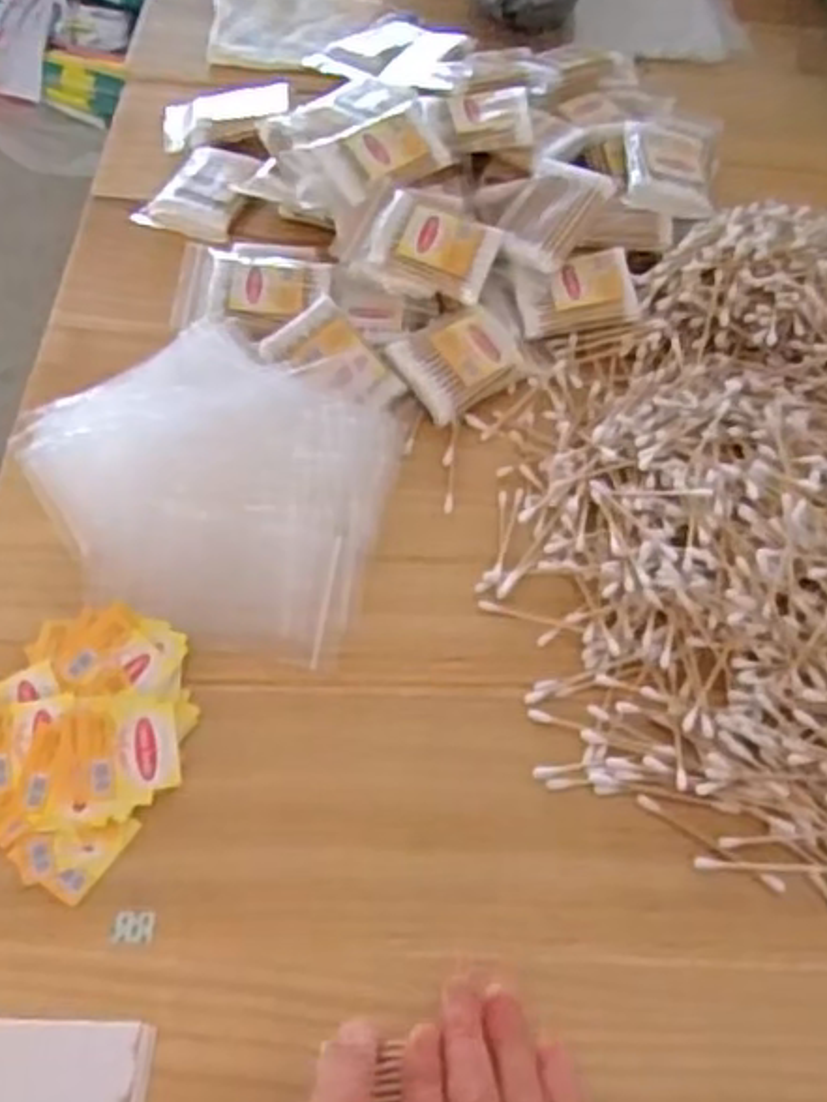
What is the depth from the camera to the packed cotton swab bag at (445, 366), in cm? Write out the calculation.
Edge pixels: (412, 394), (506, 325)
Physical size across the view: about 6.8 cm
Size in the image = sqrt((506 - 412)^2 + (394 - 325)^2) = 117 px
Focal length: about 1110 px
Distance from the camera = focal length * physical size / size in the image = 1110 * 6.8 / 117 = 64.5 cm
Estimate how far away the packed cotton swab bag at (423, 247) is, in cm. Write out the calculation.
Edge pixels: (372, 227), (489, 274)
Physical size across the view: about 7.6 cm
Size in the image = sqrt((489 - 372)^2 + (274 - 227)^2) = 126 px
Distance from the camera = focal length * physical size / size in the image = 1110 * 7.6 / 126 = 67.0 cm
